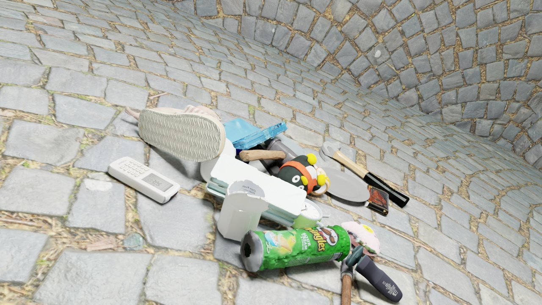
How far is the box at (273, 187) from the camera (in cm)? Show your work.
Edges: (211, 169), (302, 208)
Actual size across the line of sight ≈ 20.8 cm
Size in the image = √((302 − 211)² + (208 − 169)²) = 99 px
Focal length ≈ 390 px
Depth = focal length × actual size / size in the image = 390 × 20.8 / 99 = 81.9 cm
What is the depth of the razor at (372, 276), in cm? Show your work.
Edges: (352, 249), (398, 302)
Actual size across the line of sight ≈ 13.5 cm
Size in the image = √((398 − 352)² + (302 − 249)²) = 70 px
Depth = focal length × actual size / size in the image = 390 × 13.5 / 70 = 75.2 cm
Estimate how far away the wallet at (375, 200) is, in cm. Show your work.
Edges: (368, 185), (386, 215)
Actual size across the line of sight ≈ 10.3 cm
Size in the image = √((386 − 368)² + (215 − 185)²) = 35 px
Depth = focal length × actual size / size in the image = 390 × 10.3 / 35 = 114.8 cm
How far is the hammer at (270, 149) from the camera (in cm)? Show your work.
Edges: (243, 150), (301, 150)
Actual size across the line of sight ≈ 14.5 cm
Size in the image = 301 − 243 = 58 px
Depth = focal length × actual size / size in the image = 390 × 14.5 / 58 = 97.5 cm
